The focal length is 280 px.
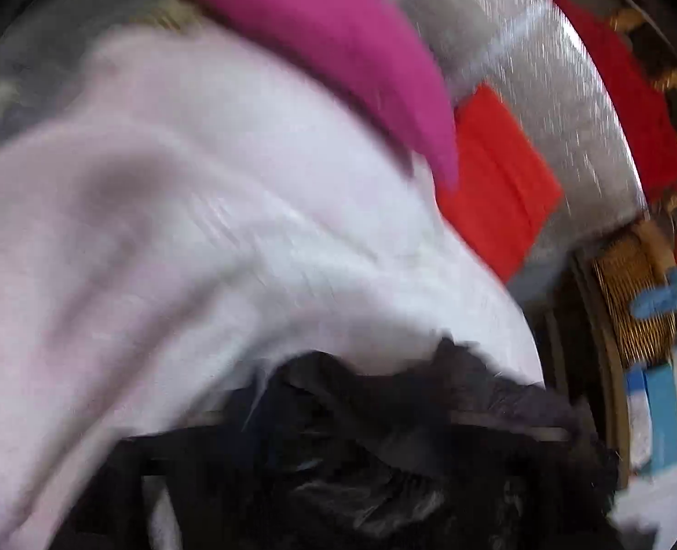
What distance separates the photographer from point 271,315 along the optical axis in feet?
0.609

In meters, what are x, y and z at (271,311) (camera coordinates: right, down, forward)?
(-0.046, 0.024, 0.186)

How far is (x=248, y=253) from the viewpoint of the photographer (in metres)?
0.196

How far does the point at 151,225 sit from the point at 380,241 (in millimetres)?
226

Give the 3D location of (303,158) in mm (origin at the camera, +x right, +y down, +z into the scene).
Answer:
(-33, -114, 255)

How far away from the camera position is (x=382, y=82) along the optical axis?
0.689 feet

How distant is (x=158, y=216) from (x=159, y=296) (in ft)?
0.203

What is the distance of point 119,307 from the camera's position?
0.396ft

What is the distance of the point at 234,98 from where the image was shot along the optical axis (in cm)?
21.8

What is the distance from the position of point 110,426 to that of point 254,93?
0.285m

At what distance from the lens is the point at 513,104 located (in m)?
0.517

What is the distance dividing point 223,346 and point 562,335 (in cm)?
118.8

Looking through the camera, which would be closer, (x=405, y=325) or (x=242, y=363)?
(x=242, y=363)

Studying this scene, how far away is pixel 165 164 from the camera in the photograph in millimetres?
192

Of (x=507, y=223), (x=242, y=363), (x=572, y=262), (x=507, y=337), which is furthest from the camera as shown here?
(x=572, y=262)

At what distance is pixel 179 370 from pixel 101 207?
126 mm

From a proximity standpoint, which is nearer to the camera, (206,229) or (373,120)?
(206,229)

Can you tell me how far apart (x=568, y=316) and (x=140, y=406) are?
127.4cm

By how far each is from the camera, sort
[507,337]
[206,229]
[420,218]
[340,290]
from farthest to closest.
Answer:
[507,337] → [420,218] → [340,290] → [206,229]

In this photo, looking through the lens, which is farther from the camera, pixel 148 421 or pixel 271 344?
pixel 271 344

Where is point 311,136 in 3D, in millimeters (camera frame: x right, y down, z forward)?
(-26, -136, 251)

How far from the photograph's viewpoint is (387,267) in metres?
0.310

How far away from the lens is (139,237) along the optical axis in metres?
0.147
